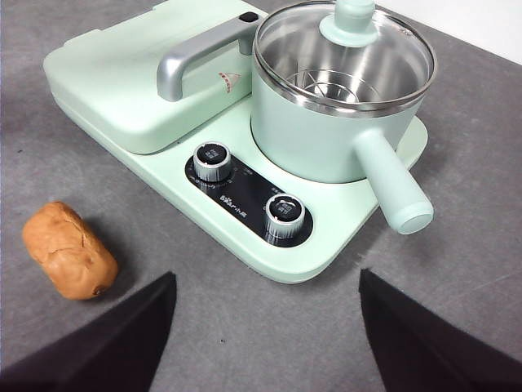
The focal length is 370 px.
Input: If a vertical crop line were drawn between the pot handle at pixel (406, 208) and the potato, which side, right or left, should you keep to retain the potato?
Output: left
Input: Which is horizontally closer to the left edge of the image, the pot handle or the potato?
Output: the potato
